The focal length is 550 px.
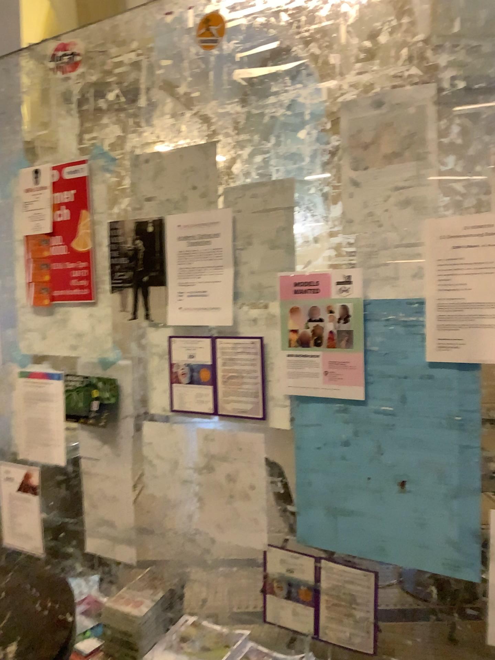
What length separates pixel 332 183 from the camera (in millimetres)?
1270

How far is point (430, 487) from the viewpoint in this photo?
3.94 feet

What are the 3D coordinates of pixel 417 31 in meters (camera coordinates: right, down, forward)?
(0.36, -0.62, 1.17)

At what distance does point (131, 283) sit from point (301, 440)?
648 mm

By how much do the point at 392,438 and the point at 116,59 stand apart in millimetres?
1266

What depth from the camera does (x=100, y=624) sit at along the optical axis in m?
1.82

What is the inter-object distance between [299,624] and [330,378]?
0.65 metres

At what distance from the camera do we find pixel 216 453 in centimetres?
148

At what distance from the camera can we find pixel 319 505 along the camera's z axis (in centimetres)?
134

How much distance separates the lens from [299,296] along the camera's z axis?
51.1 inches

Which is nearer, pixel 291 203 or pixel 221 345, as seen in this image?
pixel 291 203

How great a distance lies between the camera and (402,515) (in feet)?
4.05

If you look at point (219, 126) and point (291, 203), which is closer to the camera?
point (291, 203)

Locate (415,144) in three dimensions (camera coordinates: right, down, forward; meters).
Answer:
(0.36, -0.38, 1.18)

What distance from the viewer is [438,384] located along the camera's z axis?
1183 mm

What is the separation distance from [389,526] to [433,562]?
0.37ft

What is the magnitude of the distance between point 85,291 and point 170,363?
383 mm

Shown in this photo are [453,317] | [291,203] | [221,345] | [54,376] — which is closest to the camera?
[453,317]

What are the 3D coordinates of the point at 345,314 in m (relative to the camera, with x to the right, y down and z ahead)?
(0.22, -0.02, 1.25)

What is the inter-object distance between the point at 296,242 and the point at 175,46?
25.1 inches

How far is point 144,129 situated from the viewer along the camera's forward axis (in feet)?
5.01

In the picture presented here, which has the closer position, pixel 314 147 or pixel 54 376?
pixel 314 147

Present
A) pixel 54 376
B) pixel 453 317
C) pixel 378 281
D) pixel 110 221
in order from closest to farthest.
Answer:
pixel 453 317 < pixel 378 281 < pixel 110 221 < pixel 54 376
